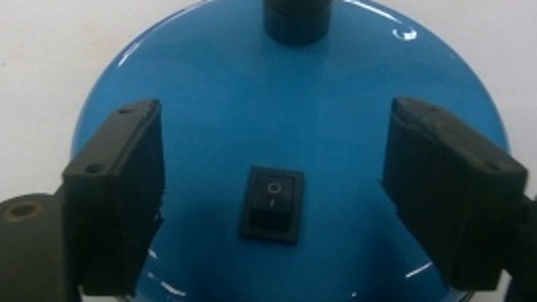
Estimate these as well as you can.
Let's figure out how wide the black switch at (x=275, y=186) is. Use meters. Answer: Maybe 0.014 meters.
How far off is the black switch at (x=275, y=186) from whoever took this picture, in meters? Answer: Maybe 0.112 meters.
